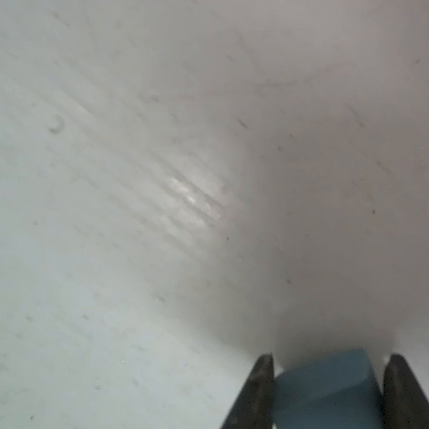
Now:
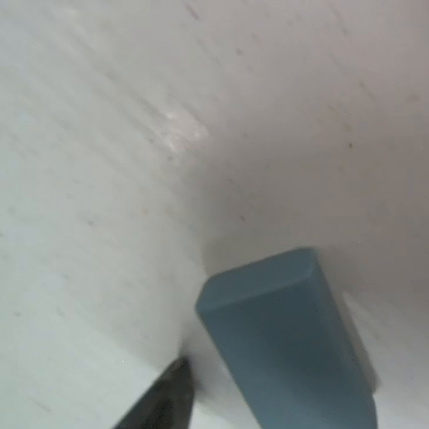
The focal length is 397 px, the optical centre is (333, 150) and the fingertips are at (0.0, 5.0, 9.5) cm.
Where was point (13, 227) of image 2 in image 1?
[97, 310]
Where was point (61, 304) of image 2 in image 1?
[137, 374]
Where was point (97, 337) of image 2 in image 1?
[167, 401]
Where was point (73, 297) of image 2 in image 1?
[147, 366]
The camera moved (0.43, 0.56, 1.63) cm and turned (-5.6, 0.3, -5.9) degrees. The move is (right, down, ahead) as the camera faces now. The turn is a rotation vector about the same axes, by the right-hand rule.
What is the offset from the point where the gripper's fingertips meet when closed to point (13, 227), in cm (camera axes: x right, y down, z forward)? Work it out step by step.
In image 1: (97, 310)
Lens distortion: small
With the camera's turn undone = (97, 310) rotated by (5.6, -0.3, 5.9) degrees = (89, 243)
Parallax in x = 89 - 13 = 76 px
Pixels from centre = 89 - 333 = -244 px
Depth = (focal length * move right - pixels from centre * move ahead) / parallax = (397 * 0.43 - (-244) * 1.63) / 76 = (170.71 - (-397.72)) / 76 = 568.43 / 76 = 7.5 cm
Right of the camera = (x - centre x) * depth / focal length = (13 - 333) * 7.5 / 397 = -6.0 cm
Down from the camera = (y - centre y) * depth / focal length = (227 - 150) * 7.5 / 397 = 1.5 cm
From the fingertips = (right, down, depth) - fingertips = (-6.0, 1.5, 7.5) - (0.0, 5.0, 9.5) = (-6.0, -3.5, -2.0) cm
Between the fingers? no
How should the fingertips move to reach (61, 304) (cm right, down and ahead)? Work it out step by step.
In image 1: (137, 374)
Lens distortion: small
With the camera's turn undone = (137, 374) rotated by (5.6, -0.3, 5.9) degrees = (124, 306)
Parallax in x = 124 - 61 = 63 px
Pixels from centre = 124 - 333 = -209 px
Depth = (focal length * move right - pixels from centre * move ahead) / parallax = (397 * 0.43 - (-209) * 1.63) / 63 = (170.71 - (-340.67)) / 63 = 511.38 / 63 = 8.1 cm
Right of the camera: about -5.6 cm
Down from the camera: about 3.0 cm
From the fingertips = (right, down, depth) - fingertips = (-5.6, 3.0, 8.1) - (0.0, 5.0, 9.5) = (-5.6, -2.0, -1.4) cm
Between the fingers? no
